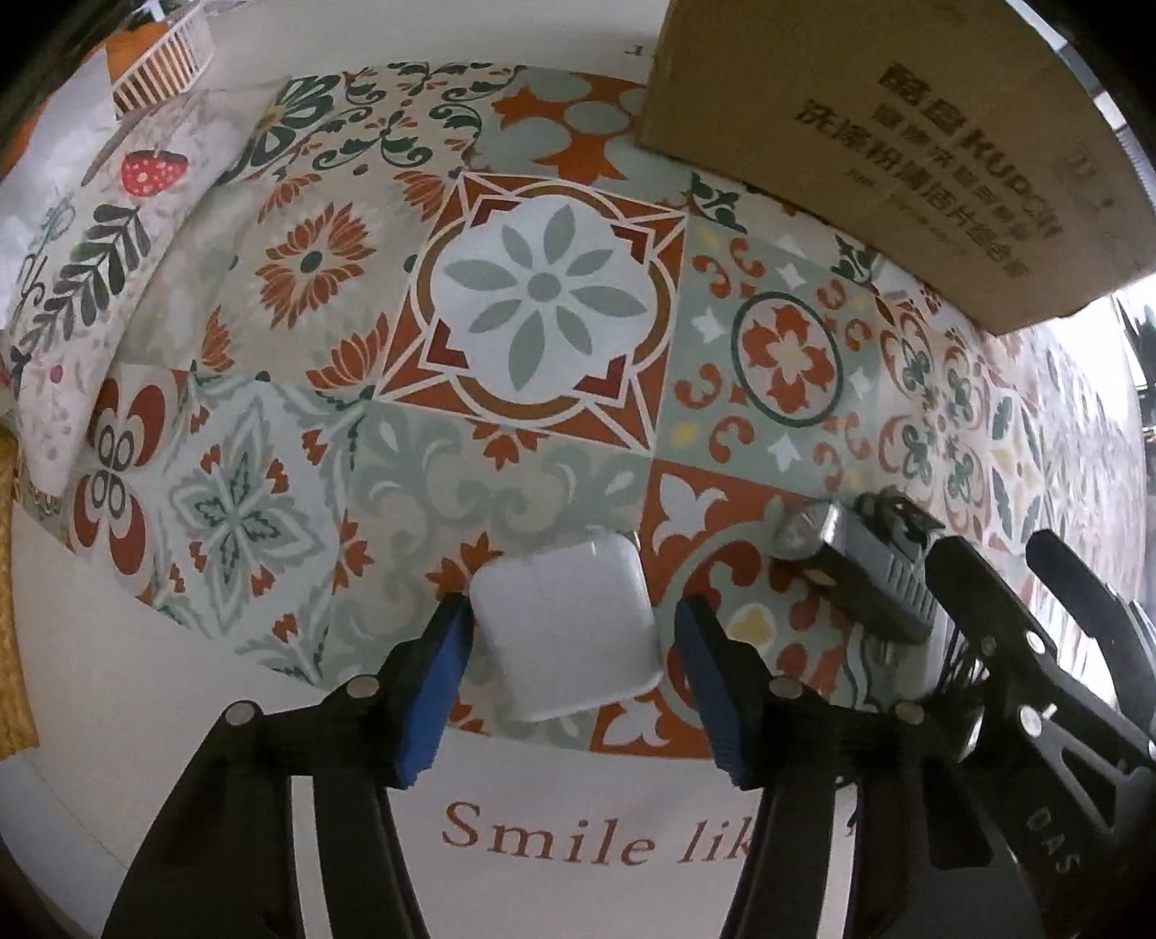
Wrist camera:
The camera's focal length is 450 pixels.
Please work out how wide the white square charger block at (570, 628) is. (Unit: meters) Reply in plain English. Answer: The span of the white square charger block at (570, 628) from edge to edge is 0.041 meters.
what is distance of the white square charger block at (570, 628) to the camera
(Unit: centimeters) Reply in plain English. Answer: In camera coordinates, the white square charger block at (570, 628) has a depth of 10.5 centimeters.
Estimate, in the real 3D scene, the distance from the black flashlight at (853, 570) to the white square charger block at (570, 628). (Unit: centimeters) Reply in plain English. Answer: The distance separating the black flashlight at (853, 570) and the white square charger block at (570, 628) is roughly 8.7 centimeters.
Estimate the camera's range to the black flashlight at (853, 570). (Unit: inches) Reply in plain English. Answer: From where the picture was taken, the black flashlight at (853, 570) is about 4.5 inches away.
